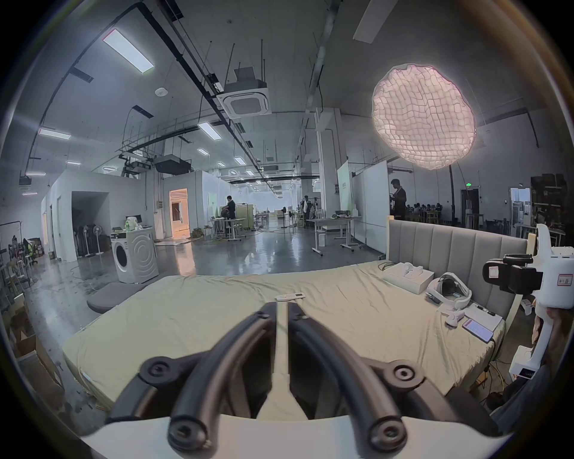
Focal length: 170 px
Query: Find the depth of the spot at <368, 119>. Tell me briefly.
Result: The spot at <368, 119> lies at roughly 20.0 feet from the camera.
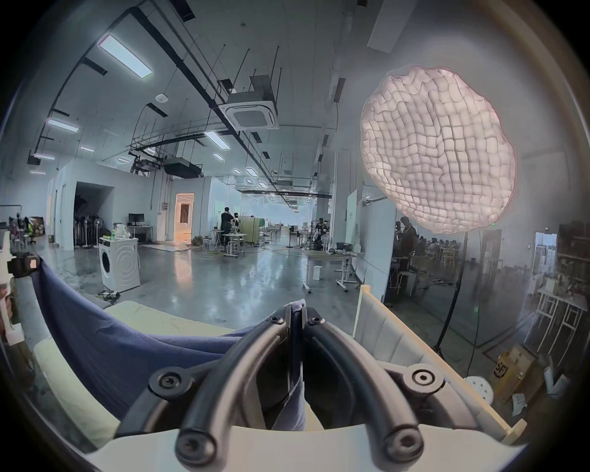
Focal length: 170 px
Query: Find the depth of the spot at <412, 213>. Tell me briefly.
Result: The spot at <412, 213> lies at roughly 2.9 feet from the camera.
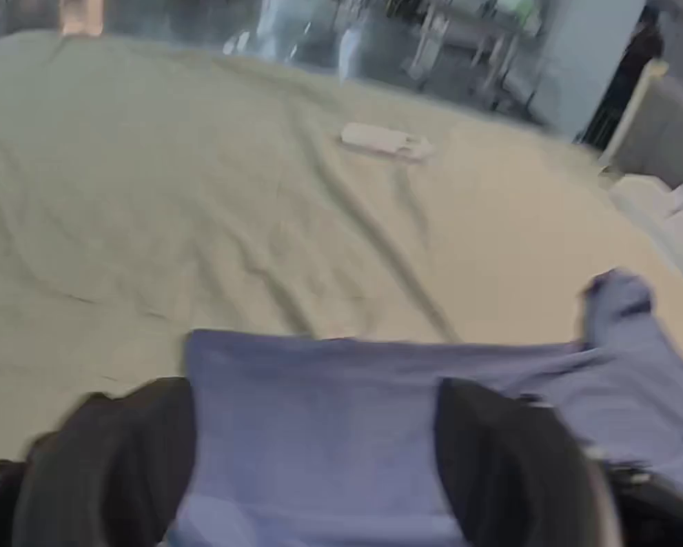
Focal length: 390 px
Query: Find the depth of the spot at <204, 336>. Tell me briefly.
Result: The spot at <204, 336> lies at roughly 1.0 feet from the camera.
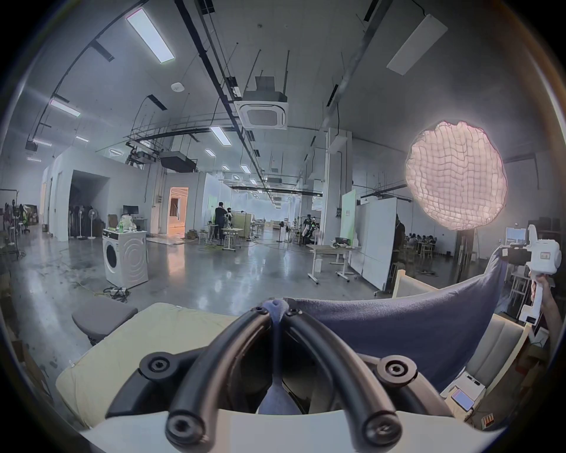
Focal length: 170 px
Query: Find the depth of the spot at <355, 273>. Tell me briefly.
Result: The spot at <355, 273> lies at roughly 13.1 feet from the camera.
